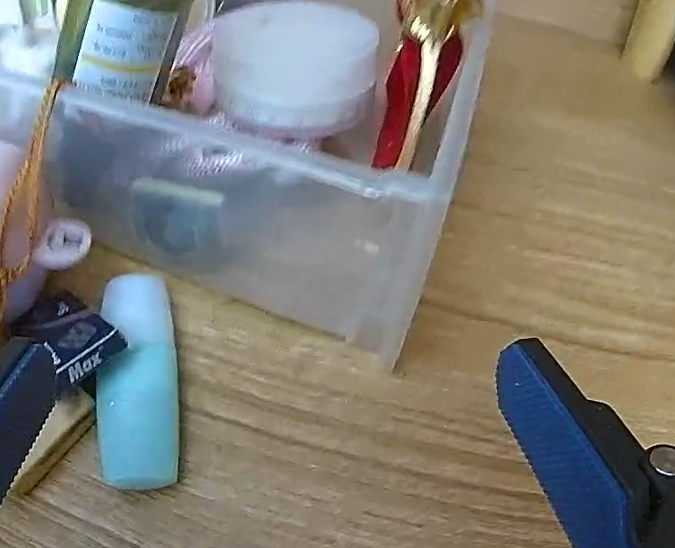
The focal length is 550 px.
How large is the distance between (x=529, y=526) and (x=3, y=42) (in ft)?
0.846

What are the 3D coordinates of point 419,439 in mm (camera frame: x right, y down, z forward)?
(26, 51, 161)

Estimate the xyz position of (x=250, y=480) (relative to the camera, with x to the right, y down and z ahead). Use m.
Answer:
(-0.023, 0.060, 0.149)

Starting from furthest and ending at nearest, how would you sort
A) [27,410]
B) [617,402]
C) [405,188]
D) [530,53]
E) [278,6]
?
1. [530,53]
2. [278,6]
3. [617,402]
4. [405,188]
5. [27,410]

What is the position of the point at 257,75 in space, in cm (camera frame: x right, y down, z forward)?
(-2.8, -7.0, 18.5)

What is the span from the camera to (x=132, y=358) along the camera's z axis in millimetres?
155

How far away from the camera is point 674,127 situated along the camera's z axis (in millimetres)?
277

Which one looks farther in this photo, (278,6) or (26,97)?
(278,6)

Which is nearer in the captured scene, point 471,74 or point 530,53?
point 471,74

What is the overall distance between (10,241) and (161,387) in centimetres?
6.1

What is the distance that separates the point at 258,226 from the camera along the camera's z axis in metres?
0.147

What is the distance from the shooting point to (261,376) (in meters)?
0.171

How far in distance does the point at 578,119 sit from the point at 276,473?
23.8 cm

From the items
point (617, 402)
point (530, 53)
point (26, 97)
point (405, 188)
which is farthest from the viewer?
point (530, 53)

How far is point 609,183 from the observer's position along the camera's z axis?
24.0 centimetres

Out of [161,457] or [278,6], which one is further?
[278,6]

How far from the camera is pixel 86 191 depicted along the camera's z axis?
0.169 m

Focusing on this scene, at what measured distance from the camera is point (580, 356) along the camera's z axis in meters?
0.182

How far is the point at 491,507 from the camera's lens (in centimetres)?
14.8

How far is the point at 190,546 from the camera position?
0.442ft

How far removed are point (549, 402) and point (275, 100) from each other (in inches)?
5.45

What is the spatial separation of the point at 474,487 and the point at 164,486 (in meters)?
0.089

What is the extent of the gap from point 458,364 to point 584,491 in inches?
4.00
